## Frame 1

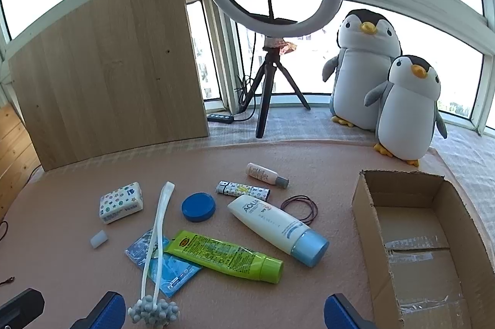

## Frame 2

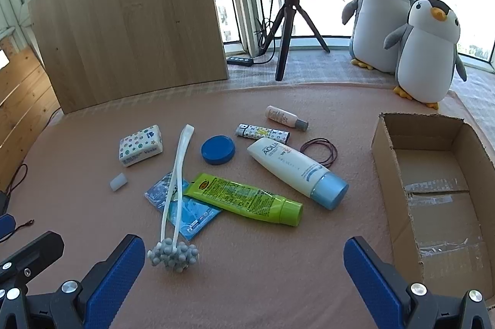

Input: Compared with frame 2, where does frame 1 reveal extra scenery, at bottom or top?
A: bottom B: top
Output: B
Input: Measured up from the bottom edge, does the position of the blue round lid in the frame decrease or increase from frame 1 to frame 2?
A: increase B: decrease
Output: A
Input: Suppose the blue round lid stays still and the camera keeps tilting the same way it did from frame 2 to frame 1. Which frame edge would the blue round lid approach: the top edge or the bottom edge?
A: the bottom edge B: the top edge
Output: A
